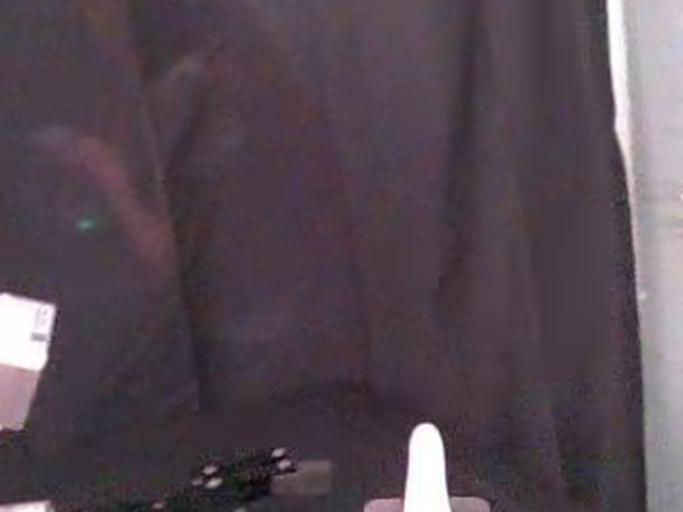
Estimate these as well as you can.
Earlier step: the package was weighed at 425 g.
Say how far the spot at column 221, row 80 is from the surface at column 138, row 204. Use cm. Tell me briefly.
~15.2 cm
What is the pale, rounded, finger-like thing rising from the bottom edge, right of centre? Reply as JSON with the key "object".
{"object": "probably a gripper finger"}
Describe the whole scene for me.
A large, dark, dull surface with faint folds or reflections fills most of the view, with a pale grey strip along the right side. A white boxy item with a small dark marking is at the left edge, and a cluster of small dark and light pieces sits near the bottom. The picture is blurry, so many details are hard to make out.
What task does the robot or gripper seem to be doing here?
The task isn't clear, but the gripper seems to be facing a large dark surface without clearly holding anything.
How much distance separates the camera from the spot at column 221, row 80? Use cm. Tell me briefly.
Roughly 85.6 cm.
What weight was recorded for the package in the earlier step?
The package was recorded at 425 g.
